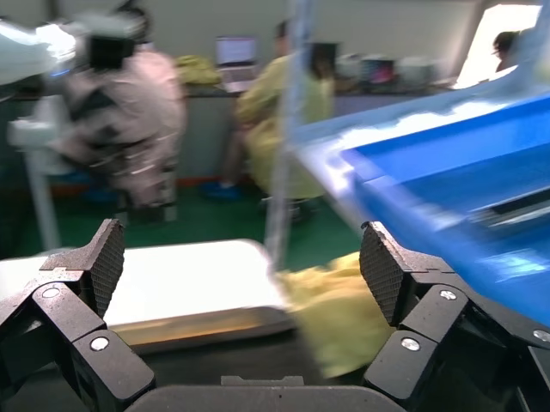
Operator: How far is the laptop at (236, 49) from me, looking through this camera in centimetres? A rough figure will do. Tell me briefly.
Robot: The laptop at (236, 49) has a depth from the camera of 260 centimeters.
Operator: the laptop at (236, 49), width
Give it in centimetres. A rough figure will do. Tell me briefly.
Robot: The estimated width of the laptop at (236, 49) is 28 centimeters.
